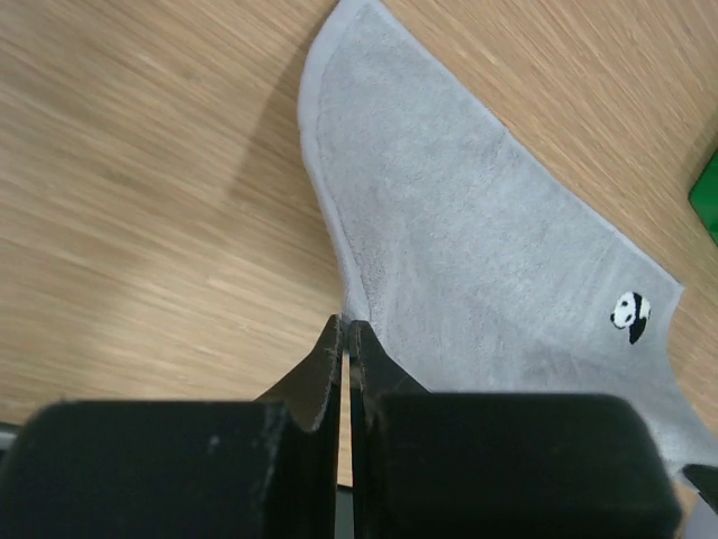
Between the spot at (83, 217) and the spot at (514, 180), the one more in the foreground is the spot at (83, 217).
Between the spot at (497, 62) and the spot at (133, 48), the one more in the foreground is the spot at (133, 48).
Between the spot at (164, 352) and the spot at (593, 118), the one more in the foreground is the spot at (164, 352).
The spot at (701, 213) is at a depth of 47.5 cm.
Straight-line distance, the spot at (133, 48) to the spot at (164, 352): 17.3 cm.
